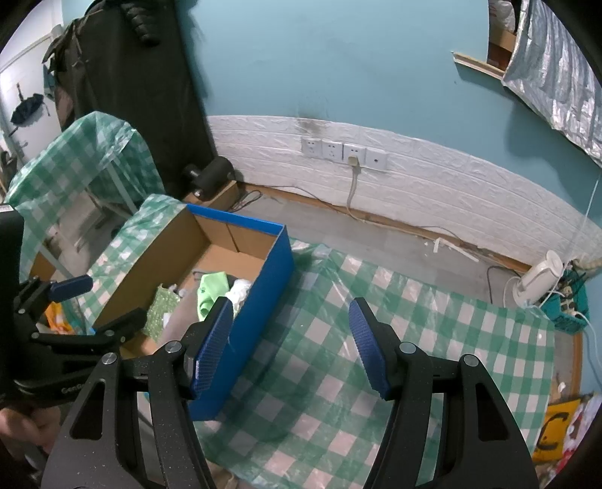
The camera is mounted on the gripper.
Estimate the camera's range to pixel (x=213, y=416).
The camera is 25.5cm from pixel (x=213, y=416).

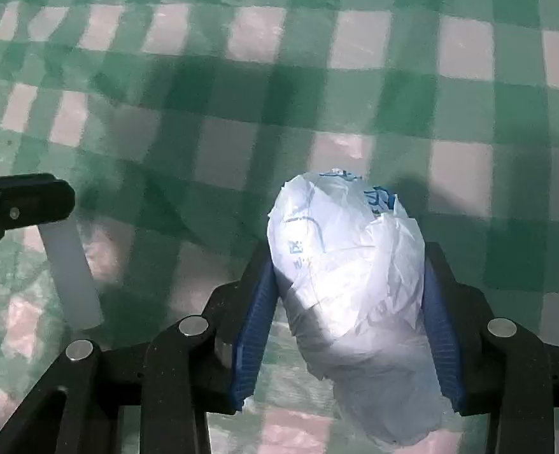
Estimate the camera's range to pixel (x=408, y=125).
The camera is 17.9cm from pixel (x=408, y=125).

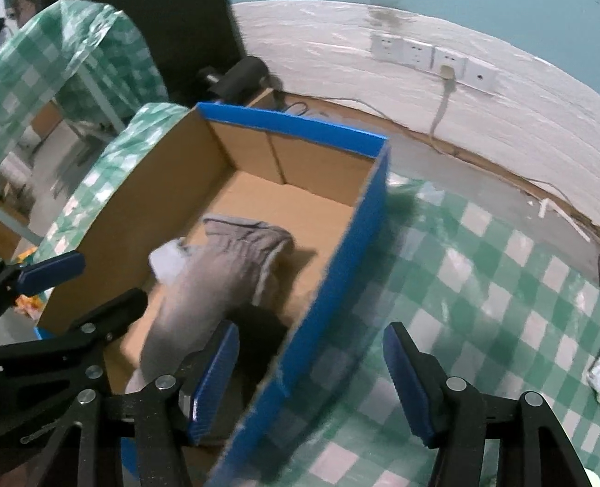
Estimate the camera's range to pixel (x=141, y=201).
The camera is 27.5cm from pixel (x=141, y=201).

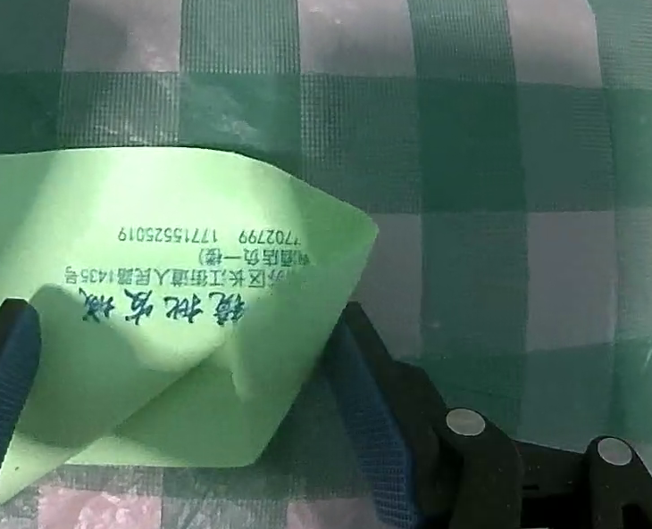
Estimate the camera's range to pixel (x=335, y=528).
The camera is 12.8cm from pixel (x=335, y=528).

